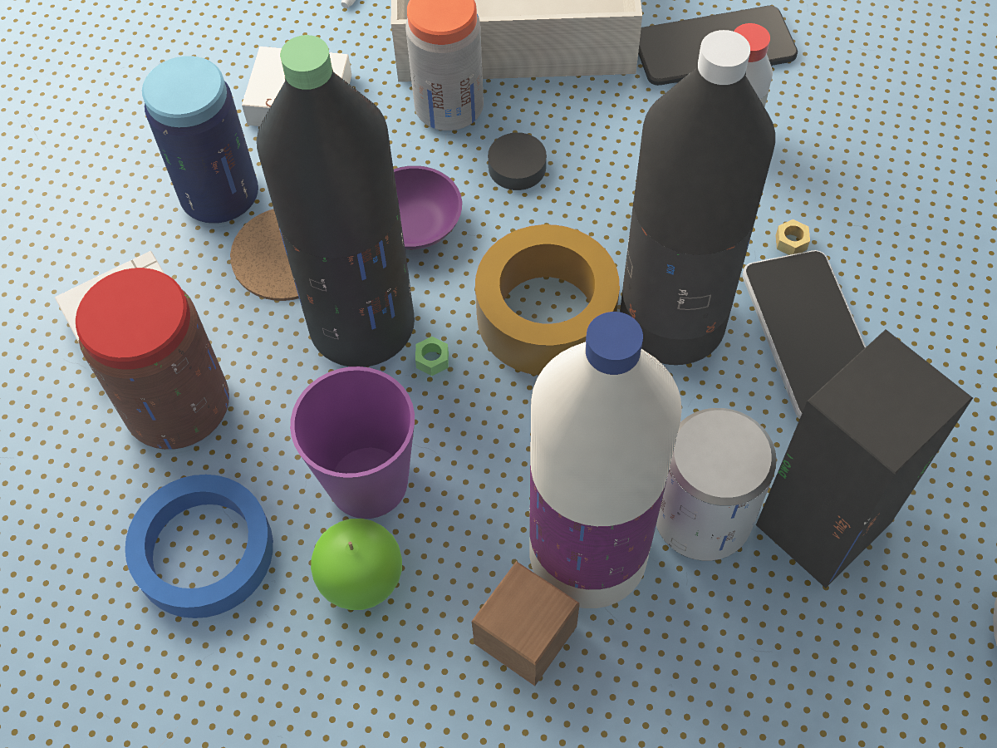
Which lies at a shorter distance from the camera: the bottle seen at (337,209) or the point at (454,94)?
the bottle seen at (337,209)
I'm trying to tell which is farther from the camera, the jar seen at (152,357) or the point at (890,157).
the point at (890,157)
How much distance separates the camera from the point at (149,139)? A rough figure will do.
1140 mm
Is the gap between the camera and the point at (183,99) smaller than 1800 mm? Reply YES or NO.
YES
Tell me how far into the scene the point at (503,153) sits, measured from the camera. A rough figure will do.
1103 mm
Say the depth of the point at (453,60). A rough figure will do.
1055 mm
